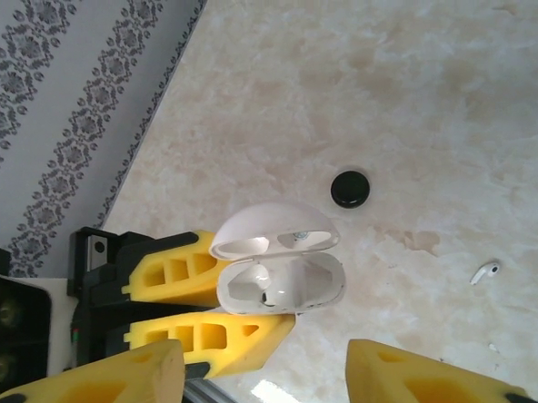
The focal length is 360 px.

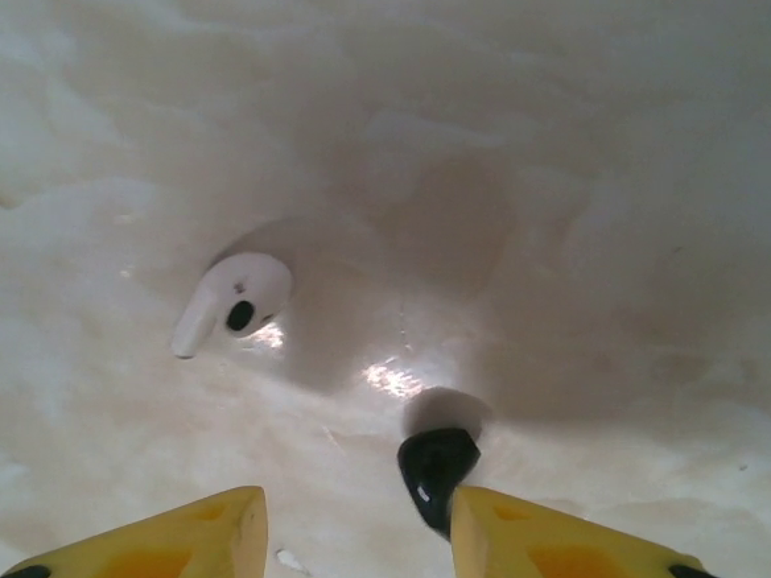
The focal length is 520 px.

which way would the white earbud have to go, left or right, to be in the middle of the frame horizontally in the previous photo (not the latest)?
Left
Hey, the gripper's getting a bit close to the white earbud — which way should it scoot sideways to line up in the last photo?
Left
